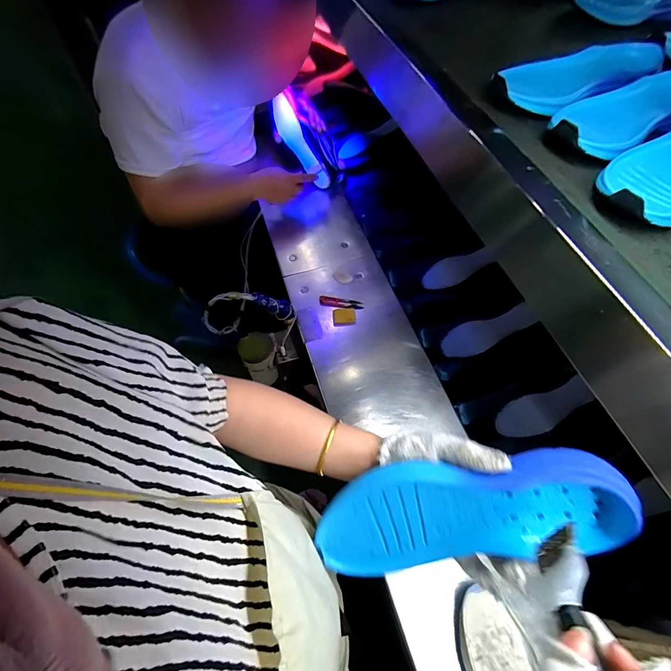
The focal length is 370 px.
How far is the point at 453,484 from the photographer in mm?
309

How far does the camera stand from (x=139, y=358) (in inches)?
10.45

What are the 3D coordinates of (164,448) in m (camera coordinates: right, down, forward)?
(-0.108, 0.072, 0.231)

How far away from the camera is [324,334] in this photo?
0.82 m

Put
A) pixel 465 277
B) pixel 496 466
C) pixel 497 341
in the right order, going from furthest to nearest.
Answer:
pixel 465 277 > pixel 497 341 > pixel 496 466

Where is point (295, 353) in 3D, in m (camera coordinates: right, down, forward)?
(-0.092, 0.044, 0.854)

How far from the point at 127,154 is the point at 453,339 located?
84.0 cm

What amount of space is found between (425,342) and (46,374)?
2.539 ft

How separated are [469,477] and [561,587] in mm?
91

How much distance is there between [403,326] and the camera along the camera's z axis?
2.720 ft

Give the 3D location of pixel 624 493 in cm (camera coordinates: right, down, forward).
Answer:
(22.1, 12.1, 27.6)

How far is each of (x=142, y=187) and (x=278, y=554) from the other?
92.6cm

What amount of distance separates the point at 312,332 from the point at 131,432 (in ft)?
2.02

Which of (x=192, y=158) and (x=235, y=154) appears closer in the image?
(x=192, y=158)

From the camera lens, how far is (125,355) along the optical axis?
0.836 ft

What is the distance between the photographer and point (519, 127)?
0.51m

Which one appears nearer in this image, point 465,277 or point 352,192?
point 465,277

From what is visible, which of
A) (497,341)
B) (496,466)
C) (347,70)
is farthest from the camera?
(347,70)

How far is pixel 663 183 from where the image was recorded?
0.41m

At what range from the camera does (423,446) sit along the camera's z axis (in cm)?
33.9

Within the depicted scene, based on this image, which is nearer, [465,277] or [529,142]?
[529,142]

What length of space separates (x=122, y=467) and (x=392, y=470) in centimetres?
21.9

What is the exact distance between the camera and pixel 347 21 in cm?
113.9
